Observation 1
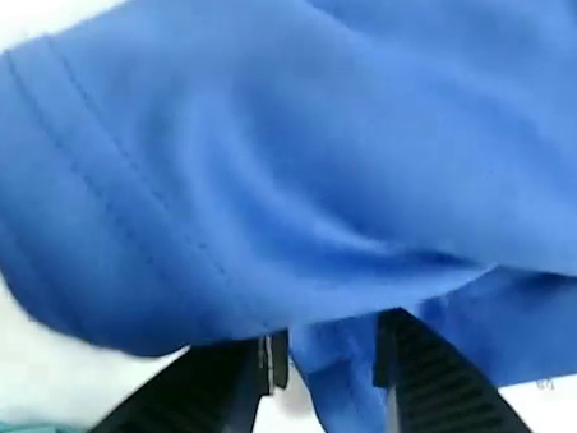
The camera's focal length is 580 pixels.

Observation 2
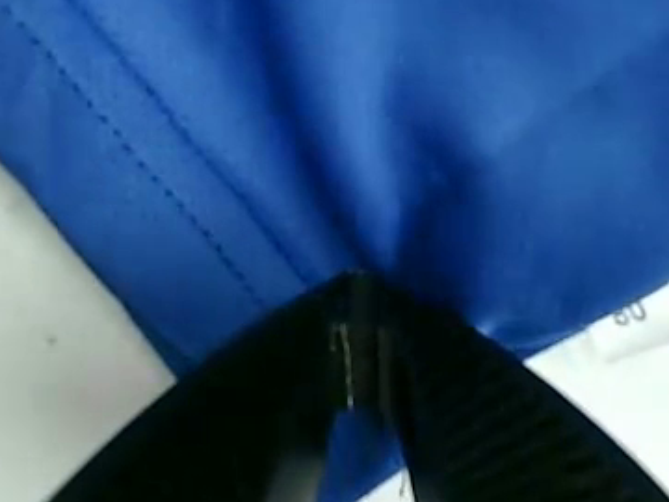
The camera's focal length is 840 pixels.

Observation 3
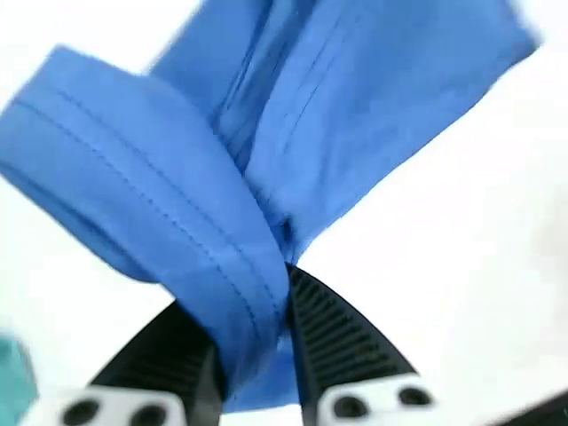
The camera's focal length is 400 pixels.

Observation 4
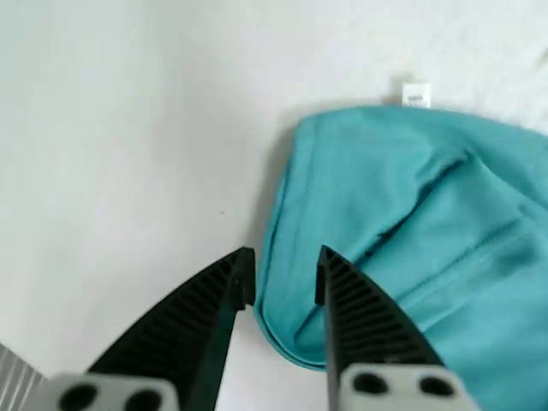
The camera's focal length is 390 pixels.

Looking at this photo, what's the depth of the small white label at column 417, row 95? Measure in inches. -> 8.2 in.
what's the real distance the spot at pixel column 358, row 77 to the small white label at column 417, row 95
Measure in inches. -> 1.3 in.
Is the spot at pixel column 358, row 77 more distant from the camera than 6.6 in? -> Yes.
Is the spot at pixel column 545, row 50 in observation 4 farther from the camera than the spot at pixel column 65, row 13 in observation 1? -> Yes.
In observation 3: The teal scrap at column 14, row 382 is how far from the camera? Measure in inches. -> 9.7 in.
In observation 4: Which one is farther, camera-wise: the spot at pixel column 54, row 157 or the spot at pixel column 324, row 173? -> The spot at pixel column 54, row 157.
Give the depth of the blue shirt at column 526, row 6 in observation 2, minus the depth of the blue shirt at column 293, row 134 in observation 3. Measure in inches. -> -2.2 in.
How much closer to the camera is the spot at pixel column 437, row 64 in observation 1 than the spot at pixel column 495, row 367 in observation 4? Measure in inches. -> 2.8 in.
